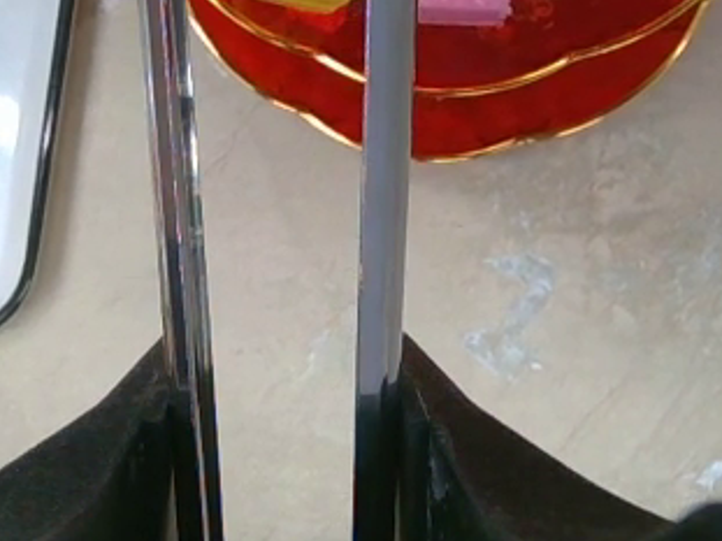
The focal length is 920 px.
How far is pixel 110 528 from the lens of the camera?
0.232 feet

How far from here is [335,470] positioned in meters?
0.43

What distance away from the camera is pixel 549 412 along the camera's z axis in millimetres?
425

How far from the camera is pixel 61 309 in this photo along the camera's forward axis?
426 mm

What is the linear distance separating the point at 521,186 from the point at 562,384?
9.2cm

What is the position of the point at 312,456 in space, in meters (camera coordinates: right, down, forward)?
(-0.024, 0.088, 0.433)

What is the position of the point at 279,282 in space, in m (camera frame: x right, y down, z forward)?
(-0.038, 0.005, 0.420)

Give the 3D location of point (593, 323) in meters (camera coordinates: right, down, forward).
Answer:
(0.103, 0.024, 0.417)

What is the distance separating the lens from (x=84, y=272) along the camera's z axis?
42.3 cm

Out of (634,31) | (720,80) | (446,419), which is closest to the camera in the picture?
(446,419)

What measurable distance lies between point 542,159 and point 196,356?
0.998 feet

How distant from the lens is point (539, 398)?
0.42m

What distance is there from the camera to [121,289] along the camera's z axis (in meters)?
0.42

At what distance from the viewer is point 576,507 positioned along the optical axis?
80 millimetres

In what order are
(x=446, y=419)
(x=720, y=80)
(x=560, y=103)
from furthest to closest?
1. (x=720, y=80)
2. (x=560, y=103)
3. (x=446, y=419)

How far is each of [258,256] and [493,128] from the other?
0.12 metres

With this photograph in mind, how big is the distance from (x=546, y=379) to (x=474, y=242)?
71mm

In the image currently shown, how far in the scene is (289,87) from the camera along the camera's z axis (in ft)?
1.23

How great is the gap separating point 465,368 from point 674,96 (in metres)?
0.15

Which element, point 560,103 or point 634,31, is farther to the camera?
point 560,103

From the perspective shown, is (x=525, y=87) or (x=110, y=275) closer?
(x=525, y=87)

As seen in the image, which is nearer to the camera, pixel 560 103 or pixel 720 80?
pixel 560 103
